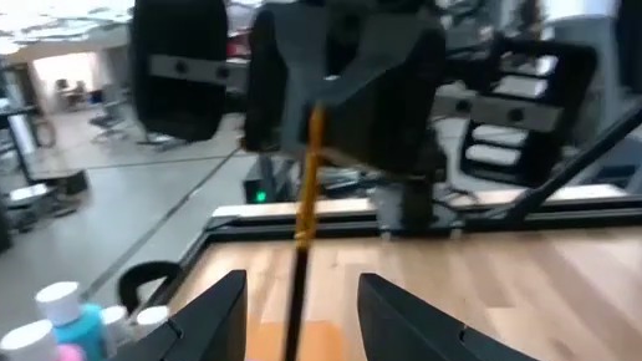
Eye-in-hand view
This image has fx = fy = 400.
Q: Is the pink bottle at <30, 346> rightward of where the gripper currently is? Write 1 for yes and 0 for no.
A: 0
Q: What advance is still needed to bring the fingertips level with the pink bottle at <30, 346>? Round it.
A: 11 cm
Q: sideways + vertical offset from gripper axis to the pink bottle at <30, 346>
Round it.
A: left by 16 cm; down by 10 cm
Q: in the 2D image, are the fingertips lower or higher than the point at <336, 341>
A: higher
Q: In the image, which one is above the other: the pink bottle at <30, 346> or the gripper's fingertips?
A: the gripper's fingertips
